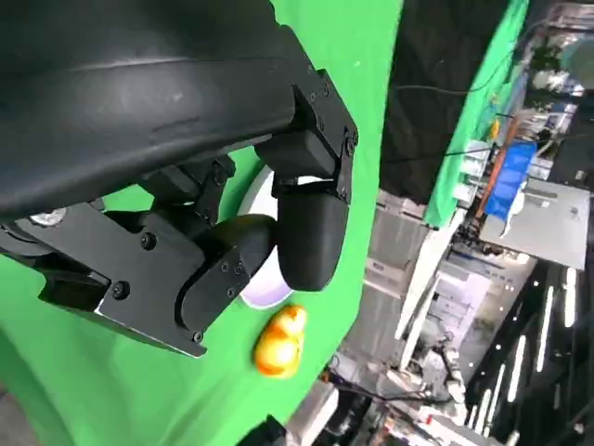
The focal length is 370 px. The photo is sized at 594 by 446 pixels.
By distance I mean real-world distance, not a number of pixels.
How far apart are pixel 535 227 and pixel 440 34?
3.145ft

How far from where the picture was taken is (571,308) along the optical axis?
3.886 m

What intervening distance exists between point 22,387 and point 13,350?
0.035 meters

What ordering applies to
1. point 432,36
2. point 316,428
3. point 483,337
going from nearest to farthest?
point 432,36, point 316,428, point 483,337

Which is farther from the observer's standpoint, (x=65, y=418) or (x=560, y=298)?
(x=560, y=298)

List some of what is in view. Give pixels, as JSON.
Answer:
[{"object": "plate", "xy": [262, 280]}]

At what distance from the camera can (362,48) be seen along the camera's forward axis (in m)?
0.459

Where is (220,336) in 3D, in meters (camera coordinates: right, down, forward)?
(-0.091, 0.126, 0.407)

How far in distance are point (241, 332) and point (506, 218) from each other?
1.037 m

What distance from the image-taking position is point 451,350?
274.9 cm

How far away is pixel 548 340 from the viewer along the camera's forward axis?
13.146 ft

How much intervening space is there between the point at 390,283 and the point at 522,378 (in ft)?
11.732

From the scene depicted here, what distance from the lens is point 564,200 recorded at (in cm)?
156.8

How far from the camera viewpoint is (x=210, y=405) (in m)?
0.440

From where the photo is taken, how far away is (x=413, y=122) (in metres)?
1.031

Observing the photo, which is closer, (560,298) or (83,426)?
(83,426)

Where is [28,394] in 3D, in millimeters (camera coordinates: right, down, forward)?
(-178, 111, 234)

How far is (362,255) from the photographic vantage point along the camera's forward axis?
790 mm
